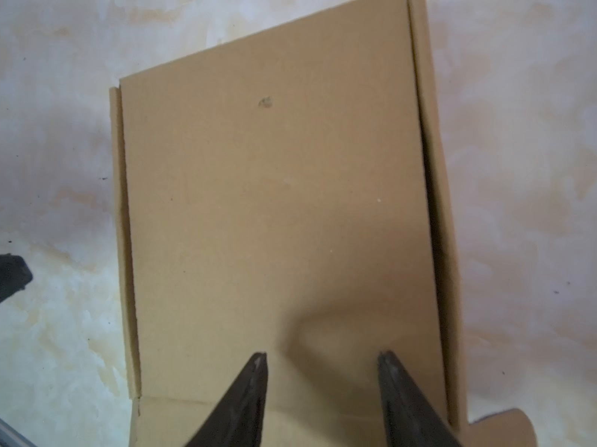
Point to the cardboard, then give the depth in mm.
x=275, y=194, 108 mm
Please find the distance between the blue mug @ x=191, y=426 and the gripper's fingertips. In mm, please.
Can't see any blue mug.
